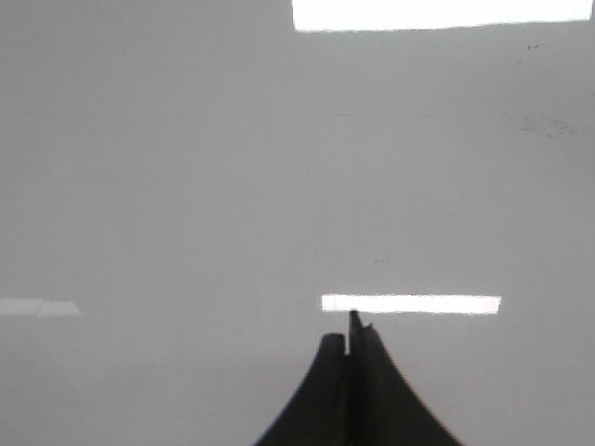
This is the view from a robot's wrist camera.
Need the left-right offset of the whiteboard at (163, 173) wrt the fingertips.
12.4 cm to the left
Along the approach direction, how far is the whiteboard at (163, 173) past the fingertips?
24.6 cm
